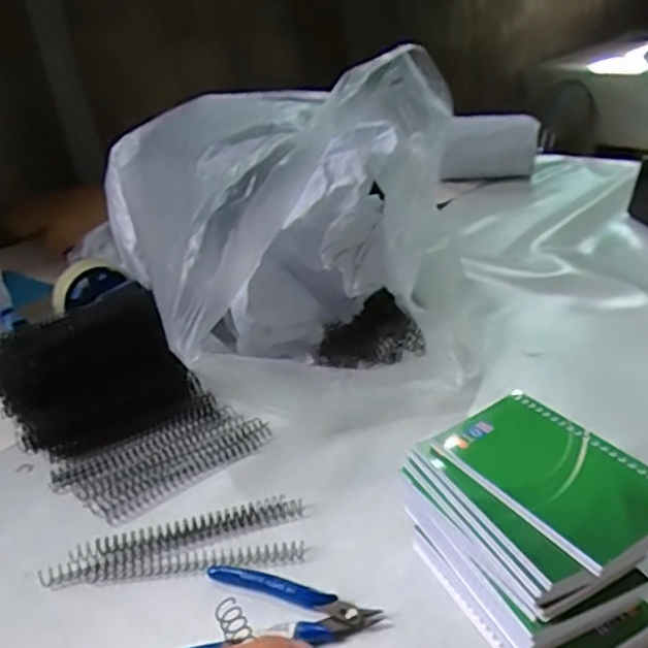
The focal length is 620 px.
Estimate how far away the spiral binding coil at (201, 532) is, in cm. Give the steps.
Edges: (69, 559), (303, 505)
Physical span ≈ 18.2 cm
Span in the image = √((303 − 69)² + (559 − 505)²) = 240 px
Distance from the camera = focal length × physical span / span in the image = 620 × 18.2 / 240 = 47.0 cm
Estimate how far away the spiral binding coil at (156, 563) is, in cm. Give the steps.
Edges: (38, 578), (307, 551)
Physical span ≈ 19.4 cm
Span in the image = √((307 − 38)² + (578 − 551)²) = 270 px
Distance from the camera = focal length × physical span / span in the image = 620 × 19.4 / 270 = 44.5 cm
